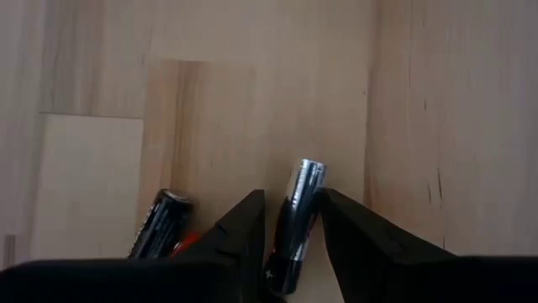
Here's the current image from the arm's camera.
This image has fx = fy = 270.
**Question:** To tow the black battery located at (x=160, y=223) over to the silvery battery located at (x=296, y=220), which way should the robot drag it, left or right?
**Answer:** right

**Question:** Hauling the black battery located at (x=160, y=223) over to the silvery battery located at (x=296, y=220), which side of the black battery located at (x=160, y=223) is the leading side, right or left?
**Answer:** right

